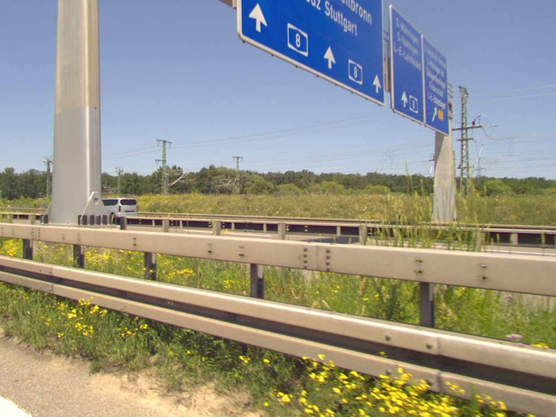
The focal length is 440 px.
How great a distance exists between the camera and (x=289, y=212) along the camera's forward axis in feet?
122

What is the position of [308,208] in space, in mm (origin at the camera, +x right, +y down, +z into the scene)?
(2347, -54, 36824)

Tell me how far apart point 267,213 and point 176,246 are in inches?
1174

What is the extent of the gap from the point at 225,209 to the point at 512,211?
2227cm

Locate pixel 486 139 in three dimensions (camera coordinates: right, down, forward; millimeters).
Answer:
(19011, -6222, 43537)

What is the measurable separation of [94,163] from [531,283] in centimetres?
667

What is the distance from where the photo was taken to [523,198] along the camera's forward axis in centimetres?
3110

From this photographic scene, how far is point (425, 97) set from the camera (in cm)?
2228

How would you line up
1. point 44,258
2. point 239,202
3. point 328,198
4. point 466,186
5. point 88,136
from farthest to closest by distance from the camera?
point 239,202 > point 328,198 > point 44,258 > point 88,136 > point 466,186

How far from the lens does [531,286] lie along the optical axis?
7.93ft

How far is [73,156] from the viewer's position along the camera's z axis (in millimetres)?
7289

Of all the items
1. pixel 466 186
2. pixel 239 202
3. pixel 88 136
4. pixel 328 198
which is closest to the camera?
pixel 466 186

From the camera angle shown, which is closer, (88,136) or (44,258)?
(88,136)

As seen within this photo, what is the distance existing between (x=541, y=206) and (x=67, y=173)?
2948cm

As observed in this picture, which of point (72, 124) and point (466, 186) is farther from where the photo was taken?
point (72, 124)

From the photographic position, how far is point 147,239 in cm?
826

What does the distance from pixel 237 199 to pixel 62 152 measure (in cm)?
3562

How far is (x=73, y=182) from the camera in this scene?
729cm

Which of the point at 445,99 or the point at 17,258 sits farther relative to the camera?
the point at 445,99

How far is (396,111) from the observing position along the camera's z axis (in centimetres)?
1886

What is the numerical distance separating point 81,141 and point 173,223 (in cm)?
228

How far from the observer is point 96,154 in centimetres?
731

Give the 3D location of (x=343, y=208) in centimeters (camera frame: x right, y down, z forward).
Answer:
(499, -5, 3547)
